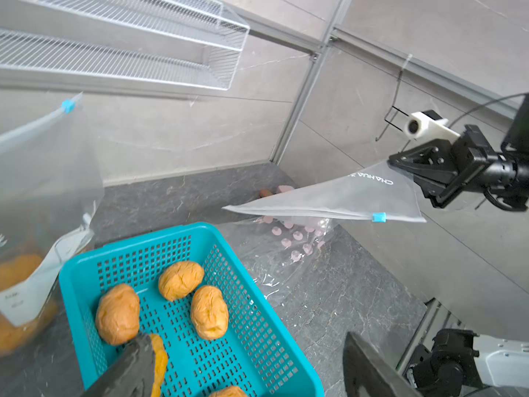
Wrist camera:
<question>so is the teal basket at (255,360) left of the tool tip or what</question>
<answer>No.</answer>
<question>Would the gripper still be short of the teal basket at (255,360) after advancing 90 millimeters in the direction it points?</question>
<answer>Yes.</answer>
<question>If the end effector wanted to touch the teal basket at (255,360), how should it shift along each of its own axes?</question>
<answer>Right by 11 millimeters, then down by 323 millimeters, then forward by 210 millimeters.</answer>
